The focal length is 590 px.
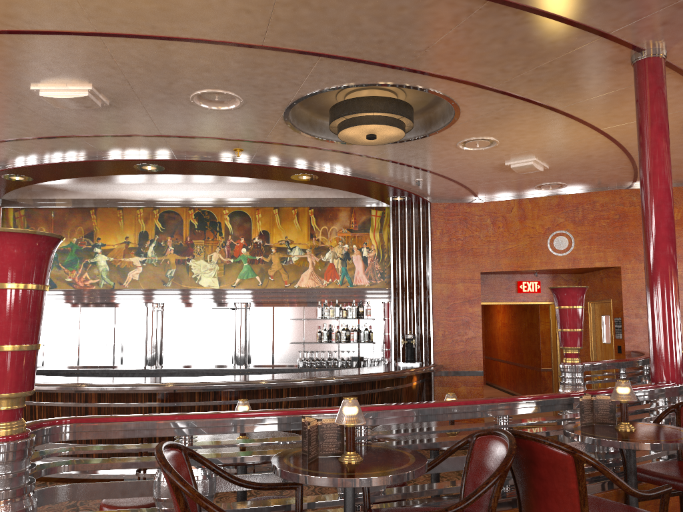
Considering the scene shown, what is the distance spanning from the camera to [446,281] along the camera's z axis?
364 inches

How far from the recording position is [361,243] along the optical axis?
31.4 ft

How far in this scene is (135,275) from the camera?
31.1ft

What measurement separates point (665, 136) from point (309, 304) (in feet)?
20.9

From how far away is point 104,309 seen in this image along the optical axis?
9627mm

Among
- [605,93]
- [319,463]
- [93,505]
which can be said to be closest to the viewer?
[319,463]

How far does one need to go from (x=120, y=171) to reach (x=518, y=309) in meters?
9.02

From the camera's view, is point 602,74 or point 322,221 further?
point 322,221

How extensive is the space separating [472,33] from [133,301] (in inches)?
284

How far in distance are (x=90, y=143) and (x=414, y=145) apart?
11.5 ft

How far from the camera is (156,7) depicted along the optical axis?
362cm

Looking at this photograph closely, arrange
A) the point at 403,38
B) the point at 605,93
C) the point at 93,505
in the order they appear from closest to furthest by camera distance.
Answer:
1. the point at 403,38
2. the point at 605,93
3. the point at 93,505

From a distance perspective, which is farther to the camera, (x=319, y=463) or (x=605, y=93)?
(x=605, y=93)

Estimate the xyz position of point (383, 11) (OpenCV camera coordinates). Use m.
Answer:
(0.26, -1.58, 3.69)

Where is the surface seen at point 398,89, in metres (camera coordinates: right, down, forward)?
(0.52, -1.60, 5.42)

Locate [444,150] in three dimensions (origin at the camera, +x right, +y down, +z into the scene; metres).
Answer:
(1.16, -1.28, 6.67)

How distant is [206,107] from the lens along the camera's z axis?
5.29 metres

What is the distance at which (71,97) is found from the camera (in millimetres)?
4866

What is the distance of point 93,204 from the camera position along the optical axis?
9.51m

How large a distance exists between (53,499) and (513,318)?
39.4ft

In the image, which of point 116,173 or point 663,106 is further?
point 116,173

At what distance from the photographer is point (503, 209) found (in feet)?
30.1

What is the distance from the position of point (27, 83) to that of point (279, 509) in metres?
3.99
